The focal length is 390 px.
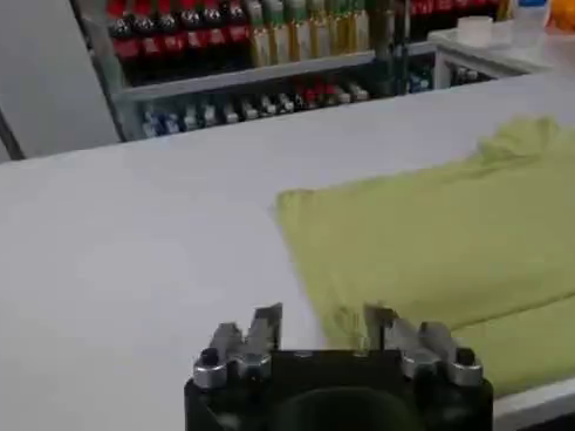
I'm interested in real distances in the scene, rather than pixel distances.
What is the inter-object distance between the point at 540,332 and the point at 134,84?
1.351m

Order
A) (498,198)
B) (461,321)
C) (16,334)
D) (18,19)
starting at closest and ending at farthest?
(461,321) < (16,334) < (498,198) < (18,19)

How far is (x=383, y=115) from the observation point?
67.3 cm

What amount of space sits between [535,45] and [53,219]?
3.822 ft

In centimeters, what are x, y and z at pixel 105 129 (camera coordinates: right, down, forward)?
(-87.7, -41.6, 190.2)

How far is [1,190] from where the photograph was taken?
58.8 centimetres

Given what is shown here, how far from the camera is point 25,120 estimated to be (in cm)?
181.3

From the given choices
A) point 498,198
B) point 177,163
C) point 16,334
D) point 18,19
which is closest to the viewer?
point 16,334

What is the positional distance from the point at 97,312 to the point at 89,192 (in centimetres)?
25.6

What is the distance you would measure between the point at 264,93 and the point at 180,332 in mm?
1414

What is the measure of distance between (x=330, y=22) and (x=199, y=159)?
0.975m

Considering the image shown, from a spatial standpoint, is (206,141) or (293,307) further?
(206,141)

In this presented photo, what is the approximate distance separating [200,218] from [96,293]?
139mm

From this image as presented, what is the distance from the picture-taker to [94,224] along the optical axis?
0.477 meters

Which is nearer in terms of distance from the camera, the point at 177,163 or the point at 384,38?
the point at 177,163

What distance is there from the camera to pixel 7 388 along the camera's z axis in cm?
29.1

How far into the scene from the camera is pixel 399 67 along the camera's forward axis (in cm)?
134.9

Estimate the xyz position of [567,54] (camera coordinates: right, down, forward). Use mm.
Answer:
(663, -382, 888)

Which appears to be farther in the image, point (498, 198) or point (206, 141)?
point (206, 141)

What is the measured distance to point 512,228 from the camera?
37.1 cm

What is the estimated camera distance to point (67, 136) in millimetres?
1886

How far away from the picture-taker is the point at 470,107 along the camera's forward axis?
659 millimetres

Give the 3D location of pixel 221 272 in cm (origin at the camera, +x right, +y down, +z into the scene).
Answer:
(-6.2, 5.4, 37.3)
